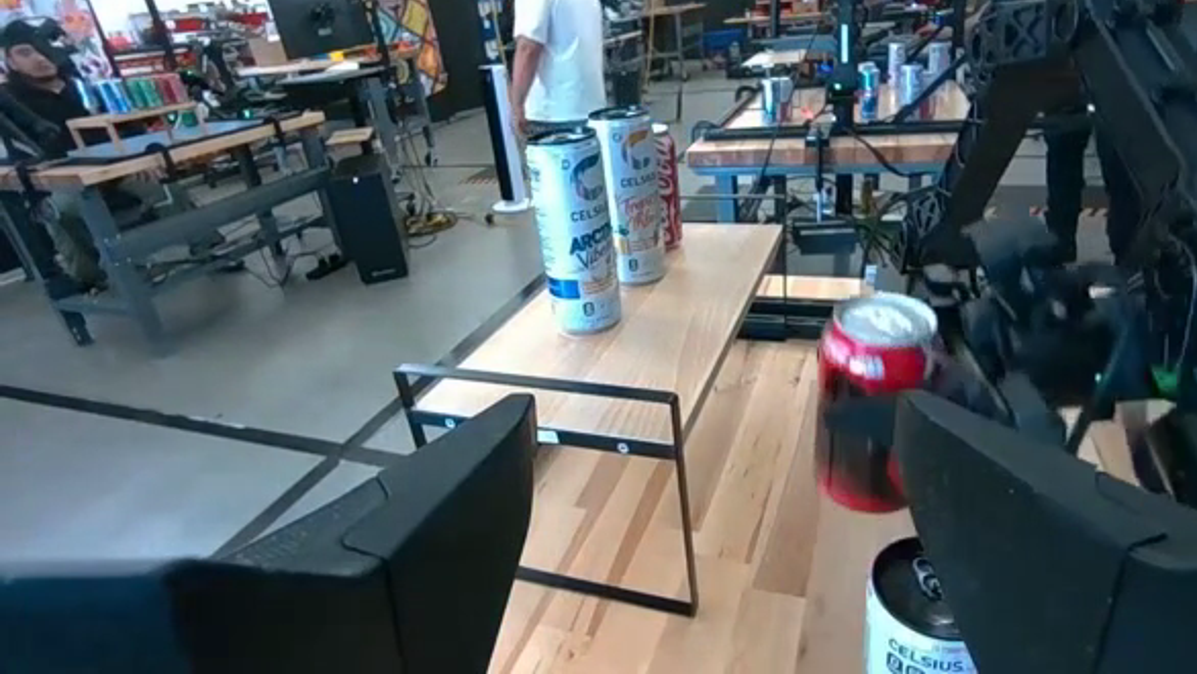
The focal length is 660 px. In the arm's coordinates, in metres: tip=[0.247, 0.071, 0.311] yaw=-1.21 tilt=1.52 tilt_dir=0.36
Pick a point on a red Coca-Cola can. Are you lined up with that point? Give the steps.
Red Coca-Cola can: pixel (879, 338)
Spot straight below the gripper: below the image
Gap right in the image ~ 0.096 m
Gap up in the image ~ 0.221 m
Image right, in the arm's axes = (cos(yaw), sin(yaw)) = (cos(-1.21), sin(-1.21)) = (0.353, -0.936)
Image up, in the arm's axes = (-sin(yaw), cos(yaw)) = (0.936, 0.353)
Move = gap right * image right + gap up * image up = 0.096 * (0.353, -0.936) + 0.221 * (0.936, 0.353) = (0.241, -0.012) m
Target = tip + move = (0.247, 0.071) + (0.241, -0.012) = (0.488, 0.059) m
Length of the move = sqrt(0.241**2 + (-0.012)**2) = 0.241 m
Lined up (within 0.02 m)? 0.241 >= 0.02, so no
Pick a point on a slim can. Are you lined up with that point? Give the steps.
Slim can: pixel (564, 172)
Spot straight below the gripper: below the image
Gap right in the image ~ -0.080 m
Gap up in the image ~ 0.388 m
Image right, in the arm's axes = (cos(yaw), sin(yaw)) = (cos(-1.21), sin(-1.21)) = (0.353, -0.936)
Image up, in the arm's axes = (-sin(yaw), cos(yaw)) = (0.936, 0.353)
Move = gap right * image right + gap up * image up = -0.080 * (0.353, -0.936) + 0.388 * (0.936, 0.353) = (0.335, 0.212) m
Target = tip + move = (0.247, 0.071) + (0.335, 0.212) = (0.582, 0.283) m
Length of the move = sqrt(0.335**2 + 0.212**2) = 0.396 m
Lined up (within 0.02 m)? 0.396 >= 0.02, so no
